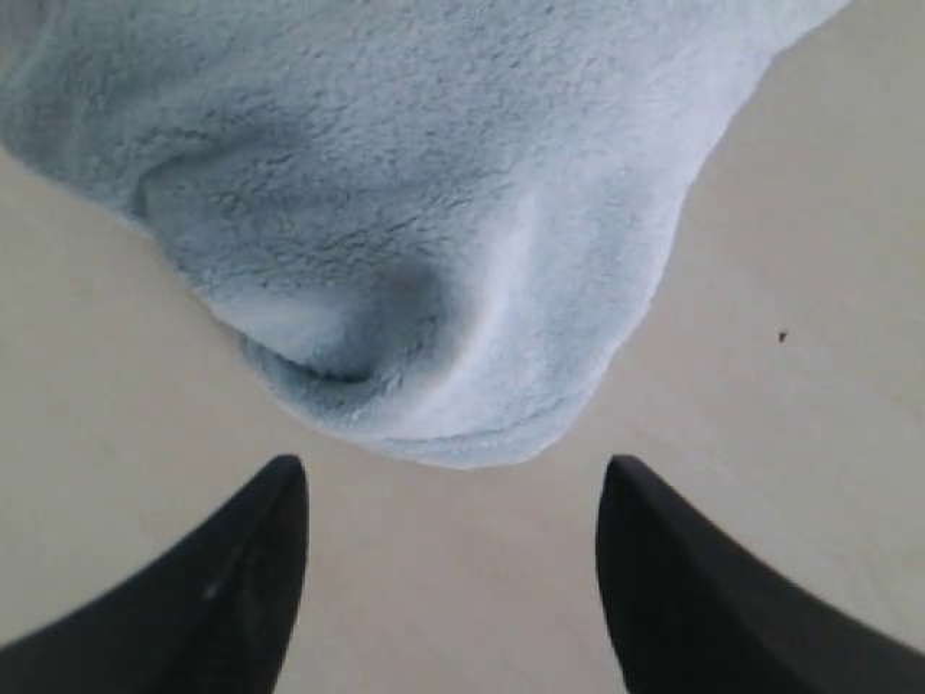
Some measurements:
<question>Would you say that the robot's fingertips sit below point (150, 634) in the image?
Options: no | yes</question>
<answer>no</answer>
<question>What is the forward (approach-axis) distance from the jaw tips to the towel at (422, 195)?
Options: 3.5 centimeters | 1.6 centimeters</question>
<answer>3.5 centimeters</answer>
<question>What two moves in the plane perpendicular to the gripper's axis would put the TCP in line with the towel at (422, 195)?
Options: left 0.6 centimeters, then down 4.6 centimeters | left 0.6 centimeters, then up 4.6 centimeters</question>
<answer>left 0.6 centimeters, then up 4.6 centimeters</answer>
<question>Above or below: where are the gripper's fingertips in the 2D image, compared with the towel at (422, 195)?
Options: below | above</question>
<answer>below</answer>
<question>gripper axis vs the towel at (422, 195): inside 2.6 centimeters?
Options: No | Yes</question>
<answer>No</answer>
